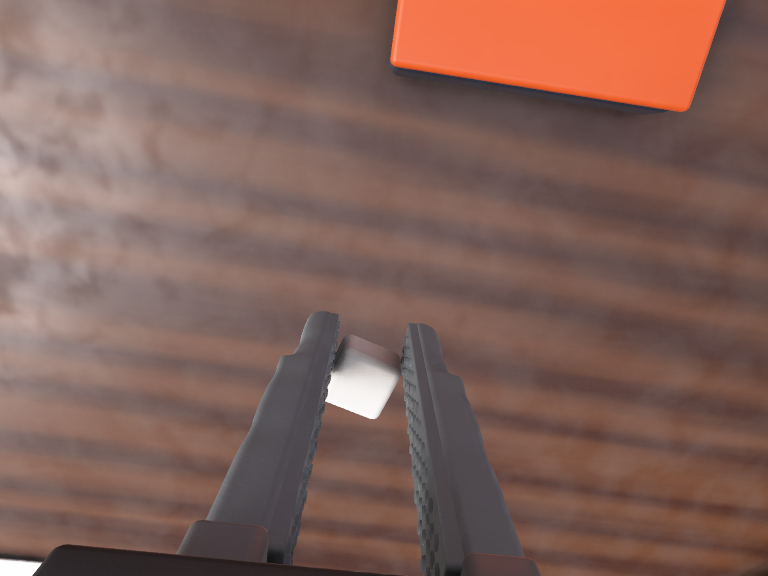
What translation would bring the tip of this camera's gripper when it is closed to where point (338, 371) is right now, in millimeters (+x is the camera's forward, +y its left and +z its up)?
(-13, 11, -11)

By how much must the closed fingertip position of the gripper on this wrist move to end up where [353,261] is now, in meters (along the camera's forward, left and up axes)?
(0.123, 0.016, 0.037)

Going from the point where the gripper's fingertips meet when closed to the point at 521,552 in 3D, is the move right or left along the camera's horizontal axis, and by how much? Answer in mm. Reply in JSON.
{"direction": "right", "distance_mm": 29}

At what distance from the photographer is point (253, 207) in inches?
10.95

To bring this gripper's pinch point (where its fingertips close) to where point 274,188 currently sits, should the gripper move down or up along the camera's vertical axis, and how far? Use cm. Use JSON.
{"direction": "up", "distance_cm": 8.3}

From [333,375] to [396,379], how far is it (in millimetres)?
23

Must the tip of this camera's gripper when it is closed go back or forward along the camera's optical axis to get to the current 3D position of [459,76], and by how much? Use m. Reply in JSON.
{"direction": "forward", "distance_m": 0.055}

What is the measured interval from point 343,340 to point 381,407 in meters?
0.028

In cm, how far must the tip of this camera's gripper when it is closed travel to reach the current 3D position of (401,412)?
18.0

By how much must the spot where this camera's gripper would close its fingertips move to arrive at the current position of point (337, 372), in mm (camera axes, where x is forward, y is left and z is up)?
(-13, 12, -11)

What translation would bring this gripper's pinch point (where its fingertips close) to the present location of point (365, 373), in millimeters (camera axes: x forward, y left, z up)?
(-13, 2, -11)

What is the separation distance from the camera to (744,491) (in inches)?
14.06

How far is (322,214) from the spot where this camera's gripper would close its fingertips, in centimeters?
13.6

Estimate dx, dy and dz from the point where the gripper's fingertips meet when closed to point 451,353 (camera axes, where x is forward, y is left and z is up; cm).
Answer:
(14.6, -5.4, -2.8)

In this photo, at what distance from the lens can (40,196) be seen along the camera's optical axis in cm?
27.4

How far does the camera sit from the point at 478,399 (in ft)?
1.070

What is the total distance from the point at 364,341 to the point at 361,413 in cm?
2.7

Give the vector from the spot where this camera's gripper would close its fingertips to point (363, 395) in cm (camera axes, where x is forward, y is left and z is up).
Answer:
(-1.0, 0.2, -2.0)

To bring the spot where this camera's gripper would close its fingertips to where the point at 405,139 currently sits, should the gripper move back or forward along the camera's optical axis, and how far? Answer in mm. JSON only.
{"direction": "forward", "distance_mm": 99}

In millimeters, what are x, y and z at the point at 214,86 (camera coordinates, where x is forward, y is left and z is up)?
(255, 100, 119)
